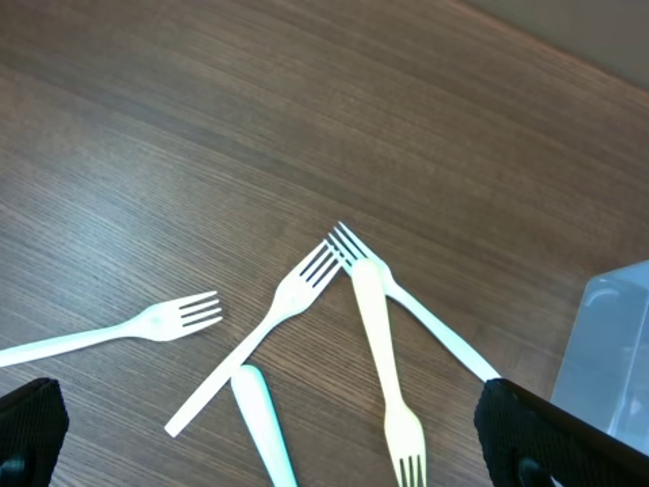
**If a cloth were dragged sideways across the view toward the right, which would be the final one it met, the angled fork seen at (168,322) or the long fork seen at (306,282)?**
the long fork

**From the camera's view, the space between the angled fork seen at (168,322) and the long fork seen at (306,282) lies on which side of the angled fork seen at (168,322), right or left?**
right

